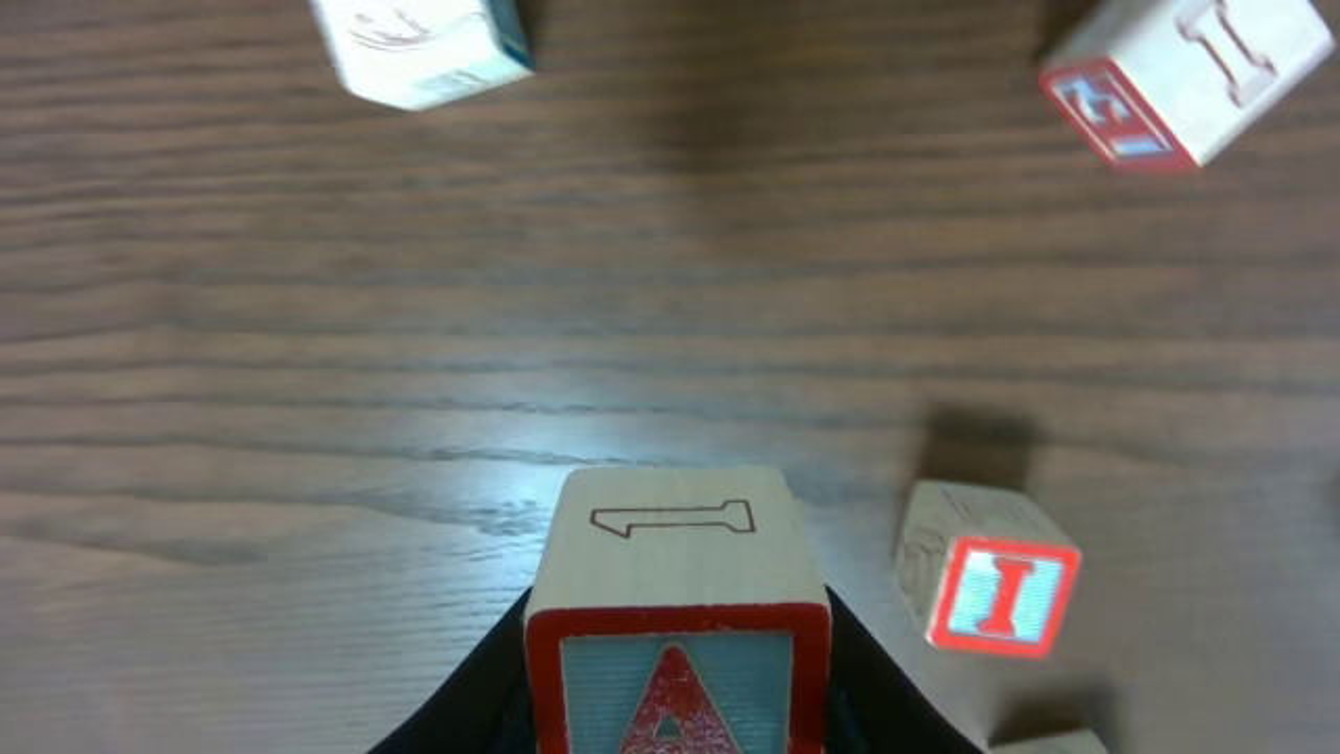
Would it be a mistake to describe the cube at 421,51 as being to the left of the red-and-white block at 989,558 in this photo?
no
Which has less clearance from the photo's bottom edge, the cube at 421,51 or the red-and-white block at 989,558?
the red-and-white block
If the image centre were the origin and the x-axis pointed left, would the red-and-white block at 989,558's x value be negative or positive?
negative
